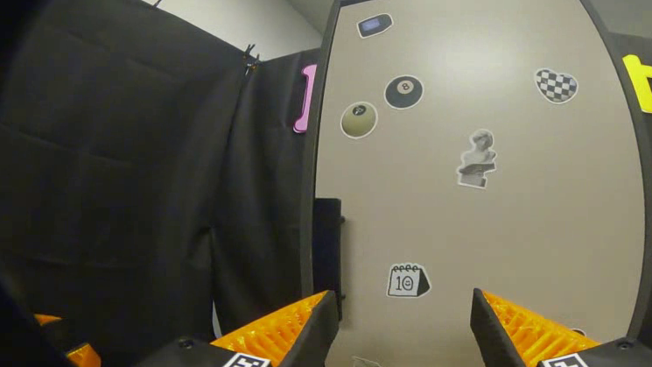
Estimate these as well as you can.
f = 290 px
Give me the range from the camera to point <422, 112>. Depth: 27.2 centimeters.
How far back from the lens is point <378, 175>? 28.8 centimeters or so.
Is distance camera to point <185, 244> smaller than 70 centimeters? No
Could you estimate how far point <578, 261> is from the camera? It's 16.5 centimeters away.
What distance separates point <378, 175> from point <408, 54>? Around 17.0 centimeters.
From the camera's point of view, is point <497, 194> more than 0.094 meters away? Yes
